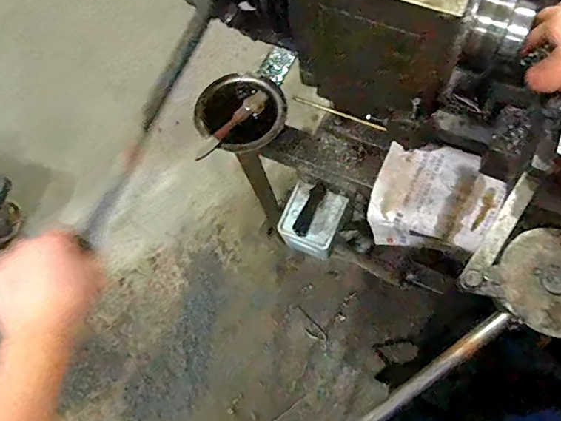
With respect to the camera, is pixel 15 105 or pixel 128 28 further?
pixel 128 28

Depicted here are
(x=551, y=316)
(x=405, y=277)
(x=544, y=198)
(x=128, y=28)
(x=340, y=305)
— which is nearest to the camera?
(x=551, y=316)

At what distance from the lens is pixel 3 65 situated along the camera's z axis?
150.7cm

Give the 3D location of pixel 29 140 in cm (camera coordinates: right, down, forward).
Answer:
(-89.9, -25.8, 161.4)

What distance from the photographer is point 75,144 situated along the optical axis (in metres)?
1.69

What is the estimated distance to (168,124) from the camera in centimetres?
157.9

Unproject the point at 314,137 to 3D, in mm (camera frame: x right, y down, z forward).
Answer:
(55, -114, 650)

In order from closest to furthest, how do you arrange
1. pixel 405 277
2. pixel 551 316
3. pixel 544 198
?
pixel 551 316 → pixel 544 198 → pixel 405 277

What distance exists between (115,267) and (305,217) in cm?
95.3

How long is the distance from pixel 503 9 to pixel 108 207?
1.48 meters

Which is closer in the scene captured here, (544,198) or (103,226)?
(544,198)

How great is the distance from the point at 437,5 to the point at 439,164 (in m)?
0.27

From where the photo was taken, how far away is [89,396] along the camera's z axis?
1295 millimetres

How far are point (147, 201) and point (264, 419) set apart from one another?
770 millimetres

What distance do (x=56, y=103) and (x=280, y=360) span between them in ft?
4.00

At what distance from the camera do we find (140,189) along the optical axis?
153.0 cm

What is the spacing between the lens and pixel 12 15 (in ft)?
4.91

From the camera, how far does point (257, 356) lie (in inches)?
50.37

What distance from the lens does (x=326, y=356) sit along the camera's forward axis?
125.0cm

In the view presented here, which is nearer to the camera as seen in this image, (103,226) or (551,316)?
(551,316)

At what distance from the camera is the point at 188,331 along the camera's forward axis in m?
1.33

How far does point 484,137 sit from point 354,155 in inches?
8.03

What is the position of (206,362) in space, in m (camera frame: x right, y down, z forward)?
(-0.208, 0.436, 1.298)
